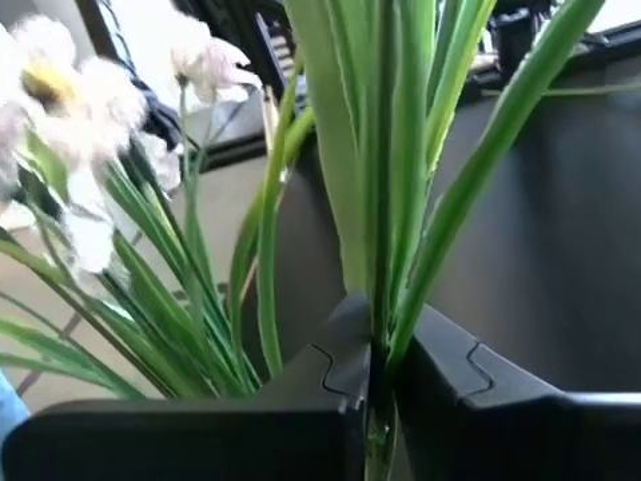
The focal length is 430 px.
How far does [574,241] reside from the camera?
34.0 cm

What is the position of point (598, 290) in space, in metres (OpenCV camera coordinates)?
(0.199, 0.036, 0.297)

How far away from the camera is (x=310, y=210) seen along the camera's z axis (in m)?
0.536

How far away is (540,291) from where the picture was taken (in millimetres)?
315

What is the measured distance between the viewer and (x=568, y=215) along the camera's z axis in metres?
0.364

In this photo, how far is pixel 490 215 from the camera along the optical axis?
0.402m

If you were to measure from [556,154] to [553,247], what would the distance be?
14.7cm

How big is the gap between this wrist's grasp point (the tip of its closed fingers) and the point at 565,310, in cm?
24.5

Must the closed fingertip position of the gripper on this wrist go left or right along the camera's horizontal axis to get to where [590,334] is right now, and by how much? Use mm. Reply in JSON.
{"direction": "right", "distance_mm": 161}

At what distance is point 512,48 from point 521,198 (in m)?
0.301

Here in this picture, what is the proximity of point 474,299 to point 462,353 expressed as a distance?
0.282m

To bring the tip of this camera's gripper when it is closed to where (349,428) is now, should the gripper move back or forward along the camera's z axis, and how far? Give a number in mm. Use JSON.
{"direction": "back", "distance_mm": 75}

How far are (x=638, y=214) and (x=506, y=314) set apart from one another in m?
0.146

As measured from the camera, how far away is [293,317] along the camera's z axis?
39.4 centimetres

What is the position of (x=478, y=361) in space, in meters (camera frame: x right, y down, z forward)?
(0.025, 0.019, 0.067)

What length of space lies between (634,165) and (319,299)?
31.8 centimetres

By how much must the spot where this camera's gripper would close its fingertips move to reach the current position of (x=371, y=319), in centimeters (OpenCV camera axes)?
(-0.7, -0.2, -2.3)

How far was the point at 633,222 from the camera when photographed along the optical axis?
33.1cm

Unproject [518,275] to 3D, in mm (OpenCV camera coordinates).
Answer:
(157, 28, 334)

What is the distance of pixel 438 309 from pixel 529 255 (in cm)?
8.9

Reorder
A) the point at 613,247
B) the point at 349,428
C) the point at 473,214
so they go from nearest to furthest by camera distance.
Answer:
1. the point at 349,428
2. the point at 613,247
3. the point at 473,214

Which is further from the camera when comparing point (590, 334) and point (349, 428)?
point (590, 334)

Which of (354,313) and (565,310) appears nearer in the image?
(354,313)

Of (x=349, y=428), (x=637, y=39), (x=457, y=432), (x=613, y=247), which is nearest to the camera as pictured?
(x=349, y=428)

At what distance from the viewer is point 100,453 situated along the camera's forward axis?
35mm

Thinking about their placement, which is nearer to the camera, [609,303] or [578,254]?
[609,303]

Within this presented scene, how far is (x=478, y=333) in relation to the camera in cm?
30.7
